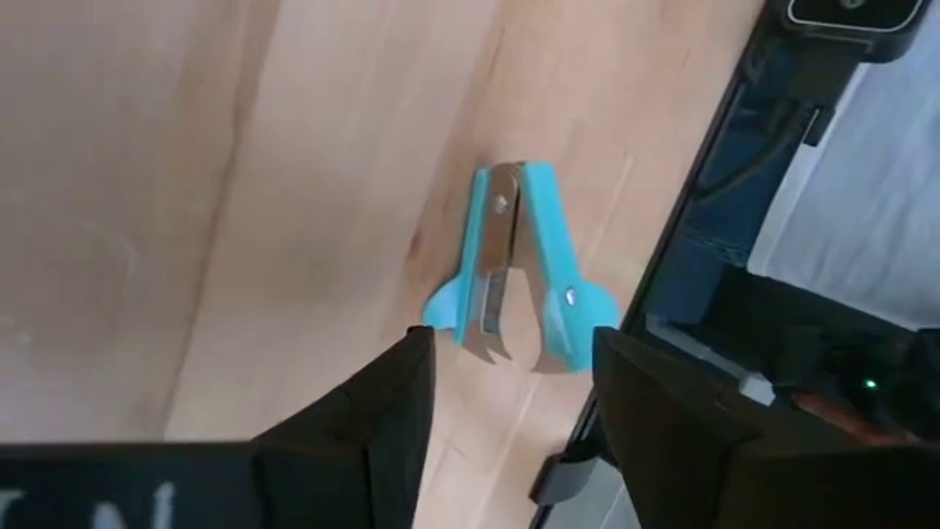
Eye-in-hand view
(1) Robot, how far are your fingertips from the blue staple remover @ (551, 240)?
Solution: around 2.7 centimeters
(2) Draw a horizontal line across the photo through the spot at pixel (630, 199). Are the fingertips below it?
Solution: yes
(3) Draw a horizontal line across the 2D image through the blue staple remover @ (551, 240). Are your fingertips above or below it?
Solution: below
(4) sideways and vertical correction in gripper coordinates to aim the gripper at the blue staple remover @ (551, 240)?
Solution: 0.8 centimeters right, then 2.4 centimeters up
